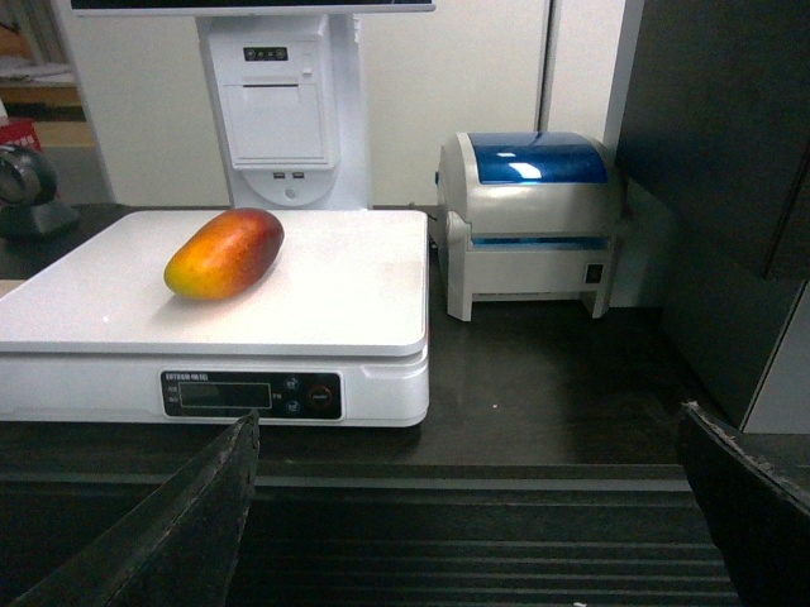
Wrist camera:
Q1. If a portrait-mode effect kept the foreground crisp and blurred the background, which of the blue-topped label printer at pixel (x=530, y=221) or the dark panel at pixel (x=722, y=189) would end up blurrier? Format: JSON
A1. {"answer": "the blue-topped label printer"}

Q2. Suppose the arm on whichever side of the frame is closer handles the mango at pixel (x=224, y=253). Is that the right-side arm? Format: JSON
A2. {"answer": "no"}

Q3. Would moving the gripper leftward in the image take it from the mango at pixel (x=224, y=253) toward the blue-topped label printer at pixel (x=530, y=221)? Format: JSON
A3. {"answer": "no"}

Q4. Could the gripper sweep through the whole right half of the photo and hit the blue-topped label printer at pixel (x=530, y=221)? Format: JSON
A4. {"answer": "yes"}

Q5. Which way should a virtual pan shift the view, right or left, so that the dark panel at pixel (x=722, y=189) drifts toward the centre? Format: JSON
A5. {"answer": "right"}

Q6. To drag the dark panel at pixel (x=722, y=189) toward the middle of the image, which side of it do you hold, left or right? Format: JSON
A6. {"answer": "left"}

